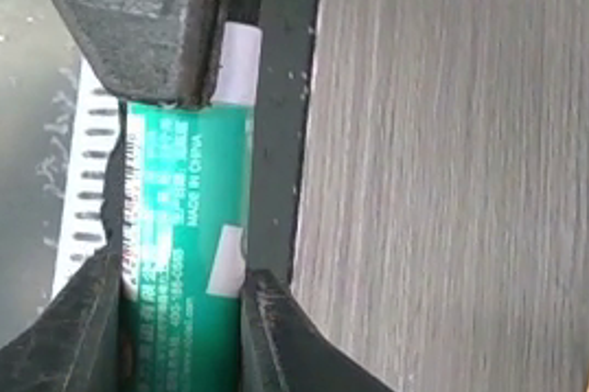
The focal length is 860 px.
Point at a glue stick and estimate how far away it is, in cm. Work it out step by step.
Position in the image: (185, 156)
Endpoints: (123, 268), (244, 275)
Apparent span = √((244 − 123)² + (275 − 268)²) = 121 px
Actual span ≈ 1.8 cm
Depth = focal length × actual span ÷ apparent span = 860 × 1.8 ÷ 121 = 12.8 cm
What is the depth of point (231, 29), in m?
0.12
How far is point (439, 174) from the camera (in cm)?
37.8
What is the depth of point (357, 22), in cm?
40.4
